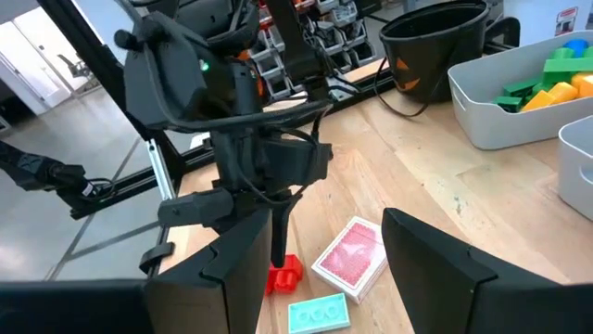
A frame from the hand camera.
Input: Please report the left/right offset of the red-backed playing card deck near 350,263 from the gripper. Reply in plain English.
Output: Roughly 1.9 inches right for the red-backed playing card deck near 350,263.
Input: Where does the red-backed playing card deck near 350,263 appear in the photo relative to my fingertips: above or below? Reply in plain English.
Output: In the photo, the red-backed playing card deck near 350,263 is below the fingertips.
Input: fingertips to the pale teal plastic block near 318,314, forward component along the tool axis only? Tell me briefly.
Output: Close to 5.7 inches.
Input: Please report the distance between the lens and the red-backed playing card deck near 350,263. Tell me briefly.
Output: Somewhere near 13.3 inches.
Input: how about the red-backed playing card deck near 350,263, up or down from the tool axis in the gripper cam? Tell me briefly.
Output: Direction: down.
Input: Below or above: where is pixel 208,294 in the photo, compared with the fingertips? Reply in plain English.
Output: In the photo, pixel 208,294 is below the fingertips.
